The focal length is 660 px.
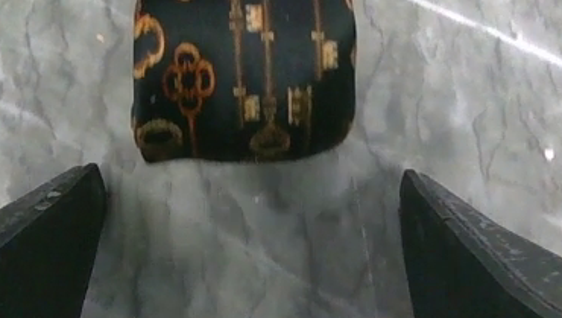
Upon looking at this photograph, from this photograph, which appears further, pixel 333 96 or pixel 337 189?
pixel 337 189

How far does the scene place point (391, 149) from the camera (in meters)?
0.158

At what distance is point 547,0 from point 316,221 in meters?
0.083

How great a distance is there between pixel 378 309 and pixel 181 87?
7.1 centimetres

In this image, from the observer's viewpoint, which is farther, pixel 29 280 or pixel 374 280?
pixel 374 280

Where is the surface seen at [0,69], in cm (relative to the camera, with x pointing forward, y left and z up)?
(16.2, 7.0, 2.3)

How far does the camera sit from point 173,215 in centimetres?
15.4

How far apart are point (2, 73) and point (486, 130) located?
0.120 m

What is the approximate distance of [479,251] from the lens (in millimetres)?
97

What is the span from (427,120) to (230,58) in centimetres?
6.6

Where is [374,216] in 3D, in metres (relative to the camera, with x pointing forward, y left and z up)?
(0.155, -0.022, -0.013)

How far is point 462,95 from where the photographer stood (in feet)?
0.529

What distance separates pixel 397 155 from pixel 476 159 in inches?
0.75

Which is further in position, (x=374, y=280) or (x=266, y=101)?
(x=374, y=280)

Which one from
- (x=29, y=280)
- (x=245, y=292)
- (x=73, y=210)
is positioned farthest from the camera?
(x=245, y=292)

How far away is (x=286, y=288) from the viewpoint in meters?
0.151

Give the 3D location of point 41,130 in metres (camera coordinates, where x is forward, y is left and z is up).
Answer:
(0.159, 0.058, 0.007)

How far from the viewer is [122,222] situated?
0.505 feet

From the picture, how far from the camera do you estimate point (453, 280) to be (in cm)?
10.7

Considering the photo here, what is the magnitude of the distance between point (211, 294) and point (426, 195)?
55 mm

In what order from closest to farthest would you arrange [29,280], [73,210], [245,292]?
[29,280]
[73,210]
[245,292]

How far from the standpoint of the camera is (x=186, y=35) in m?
0.111

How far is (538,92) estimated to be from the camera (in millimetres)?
162
